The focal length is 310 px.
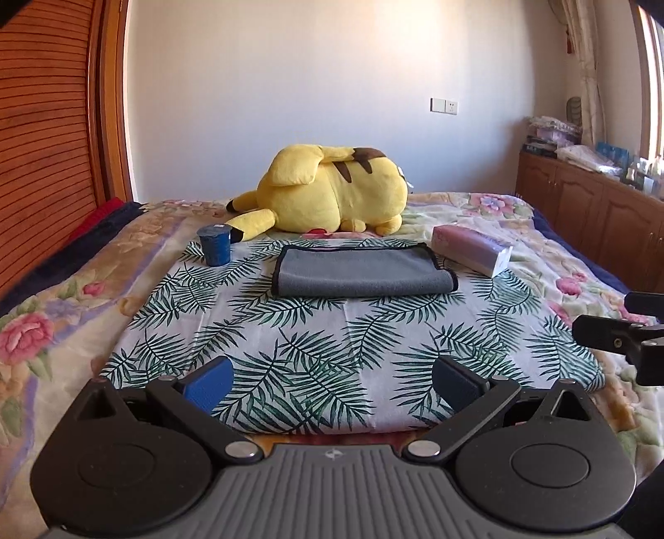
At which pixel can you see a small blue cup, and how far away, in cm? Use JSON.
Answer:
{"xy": [215, 245], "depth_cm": 50.9}

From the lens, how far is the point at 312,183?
678mm

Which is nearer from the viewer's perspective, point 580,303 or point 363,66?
point 580,303

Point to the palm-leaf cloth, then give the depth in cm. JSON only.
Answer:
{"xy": [332, 344], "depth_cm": 35.8}

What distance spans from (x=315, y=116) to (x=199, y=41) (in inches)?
32.41

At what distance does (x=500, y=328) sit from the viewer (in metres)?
0.386

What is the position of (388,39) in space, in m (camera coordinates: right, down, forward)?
(0.285, -1.337, 1.249)

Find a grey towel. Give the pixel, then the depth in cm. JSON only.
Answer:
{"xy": [361, 272], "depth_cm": 49.5}

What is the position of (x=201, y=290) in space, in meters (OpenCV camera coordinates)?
(-0.211, 0.006, 0.458)

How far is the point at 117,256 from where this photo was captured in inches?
21.24

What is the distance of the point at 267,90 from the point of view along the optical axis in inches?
53.82

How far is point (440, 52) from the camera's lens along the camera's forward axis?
50.47 inches

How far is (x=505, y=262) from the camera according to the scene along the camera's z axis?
0.536 meters

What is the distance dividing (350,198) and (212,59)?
133.8 centimetres

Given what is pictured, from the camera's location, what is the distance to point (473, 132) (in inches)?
59.76

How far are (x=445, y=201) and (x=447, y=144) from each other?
2.717 ft

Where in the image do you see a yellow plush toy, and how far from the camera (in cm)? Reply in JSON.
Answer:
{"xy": [332, 194], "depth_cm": 70.2}

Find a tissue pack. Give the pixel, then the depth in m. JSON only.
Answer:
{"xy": [471, 248], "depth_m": 0.533}

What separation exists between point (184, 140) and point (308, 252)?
4.653ft

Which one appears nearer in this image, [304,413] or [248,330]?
[304,413]

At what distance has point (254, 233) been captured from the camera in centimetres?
65.0

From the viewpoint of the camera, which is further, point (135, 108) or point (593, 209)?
point (135, 108)
